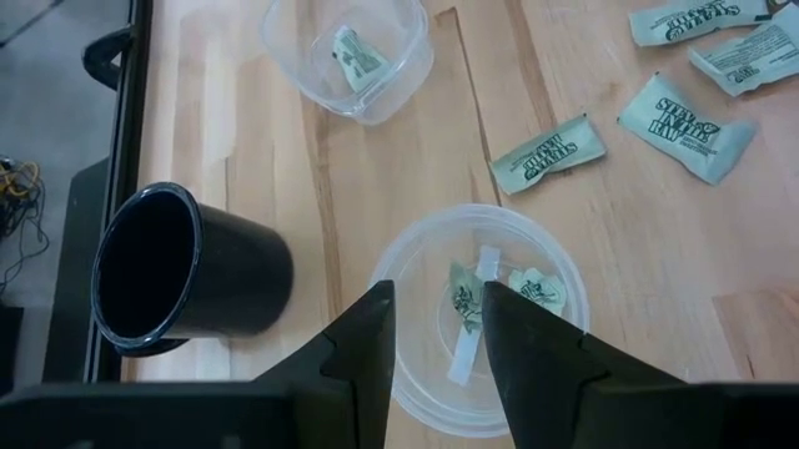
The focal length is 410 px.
Relative to the black cup located at (192, 275), where is the green-and-white Stevia packet located at (703, 142) along the camera's left/right, up/down and forward/back axes? Use m.
Answer: 0.268 m right / 0.069 m up / 0.018 m back
if the gripper stays where it is, does the stray packet located at (569, 145) have to go left to line up with it? Yes or no?
Answer: Yes
Take the black cup as the reference point: in the frame, is the stray packet located at (569, 145) up or down from it?
Answer: Up
